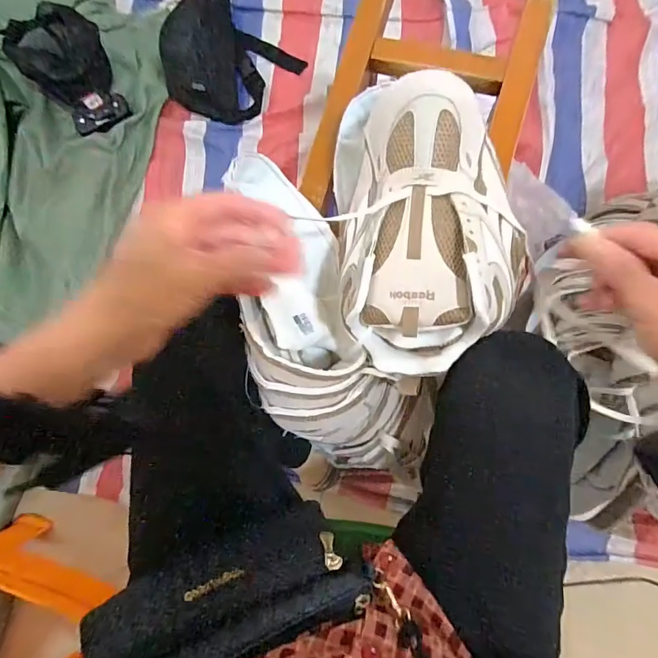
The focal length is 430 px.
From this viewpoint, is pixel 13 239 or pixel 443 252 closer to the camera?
pixel 443 252

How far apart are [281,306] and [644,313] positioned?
0.280 meters

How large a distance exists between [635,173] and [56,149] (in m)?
1.072

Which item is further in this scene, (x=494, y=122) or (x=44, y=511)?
(x=44, y=511)

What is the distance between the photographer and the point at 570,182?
29.97 inches

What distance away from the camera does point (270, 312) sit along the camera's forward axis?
1.305 feet

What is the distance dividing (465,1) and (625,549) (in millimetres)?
992

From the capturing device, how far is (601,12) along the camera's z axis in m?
0.781

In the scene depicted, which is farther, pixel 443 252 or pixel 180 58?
pixel 180 58

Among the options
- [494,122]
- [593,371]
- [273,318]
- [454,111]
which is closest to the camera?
[454,111]

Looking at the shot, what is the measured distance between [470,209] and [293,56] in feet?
2.357

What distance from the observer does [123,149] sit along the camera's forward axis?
2.749 feet

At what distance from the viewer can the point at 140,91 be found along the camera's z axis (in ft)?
2.753

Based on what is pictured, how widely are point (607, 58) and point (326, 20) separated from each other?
53.2cm

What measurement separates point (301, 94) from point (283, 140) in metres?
0.110

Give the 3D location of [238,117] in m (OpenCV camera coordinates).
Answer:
(-0.179, -0.418, 0.848)

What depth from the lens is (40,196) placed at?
0.819m

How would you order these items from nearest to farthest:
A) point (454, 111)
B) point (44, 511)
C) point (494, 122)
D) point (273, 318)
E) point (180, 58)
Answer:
point (454, 111), point (273, 318), point (494, 122), point (44, 511), point (180, 58)

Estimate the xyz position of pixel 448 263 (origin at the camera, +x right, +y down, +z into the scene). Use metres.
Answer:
(0.091, -0.050, 0.329)

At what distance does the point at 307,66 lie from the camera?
85.3 cm

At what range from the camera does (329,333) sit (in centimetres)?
45.5

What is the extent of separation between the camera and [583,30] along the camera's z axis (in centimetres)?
78.3

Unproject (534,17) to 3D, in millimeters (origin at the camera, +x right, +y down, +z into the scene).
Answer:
(228, -345, 474)
